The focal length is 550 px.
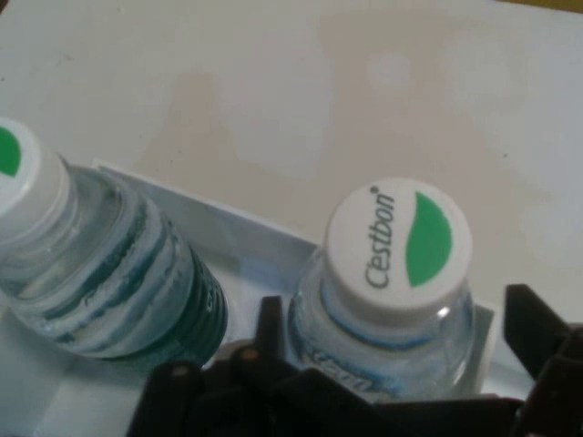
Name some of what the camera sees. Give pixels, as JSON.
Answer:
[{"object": "capped water bottle", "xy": [398, 272]}]

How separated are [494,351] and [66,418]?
0.744 ft

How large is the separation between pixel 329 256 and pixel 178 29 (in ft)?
1.095

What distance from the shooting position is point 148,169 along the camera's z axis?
0.357m

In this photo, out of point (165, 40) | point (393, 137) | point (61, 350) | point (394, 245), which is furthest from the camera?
point (165, 40)

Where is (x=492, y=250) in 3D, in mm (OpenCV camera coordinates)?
(115, 19, 319)

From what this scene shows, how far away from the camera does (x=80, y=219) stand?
0.511 feet

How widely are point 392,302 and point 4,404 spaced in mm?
226

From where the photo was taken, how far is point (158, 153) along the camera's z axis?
1.187 feet

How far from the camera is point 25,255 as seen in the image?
0.149 meters

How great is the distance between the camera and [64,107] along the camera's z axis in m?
0.382

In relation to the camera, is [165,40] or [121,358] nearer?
[121,358]

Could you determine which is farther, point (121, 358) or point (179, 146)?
point (179, 146)

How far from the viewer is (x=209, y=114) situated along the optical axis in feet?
1.221

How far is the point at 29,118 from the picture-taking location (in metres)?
0.380

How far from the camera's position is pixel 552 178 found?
33.6 cm

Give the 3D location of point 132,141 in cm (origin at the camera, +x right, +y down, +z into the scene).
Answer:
(-10.6, -5.1, 36.7)

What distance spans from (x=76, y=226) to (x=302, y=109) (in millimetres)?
237
